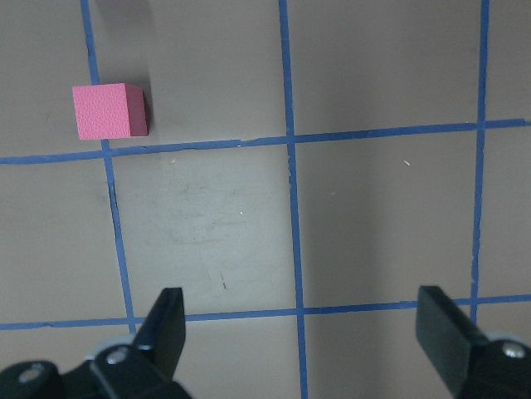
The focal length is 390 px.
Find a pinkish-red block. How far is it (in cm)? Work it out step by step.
Position in the image: (109, 110)
Edge pixels: (76, 114), (143, 109)
Size in pixels = sqrt((143 - 76)^2 + (114 - 109)^2) = 67 px
True size: about 7.6 cm
Distance = focal length * true size / size in pixels = 390 * 7.6 / 67 = 44.2 cm
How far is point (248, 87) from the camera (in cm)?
48.5
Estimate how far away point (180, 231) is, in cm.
52.4
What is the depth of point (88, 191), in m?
0.516
